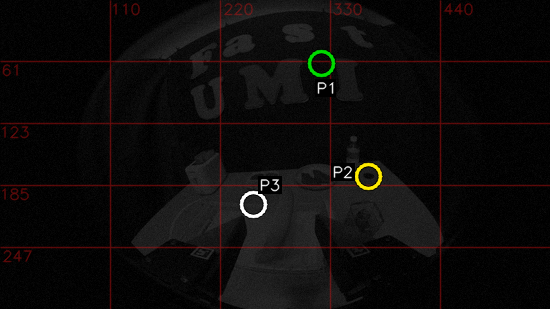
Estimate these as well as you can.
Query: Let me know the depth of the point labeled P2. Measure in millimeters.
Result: 537 mm
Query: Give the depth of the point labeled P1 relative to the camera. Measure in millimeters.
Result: 538 mm
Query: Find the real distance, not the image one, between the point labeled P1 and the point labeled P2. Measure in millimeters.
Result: 677 mm
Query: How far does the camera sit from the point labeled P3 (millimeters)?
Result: 378 mm
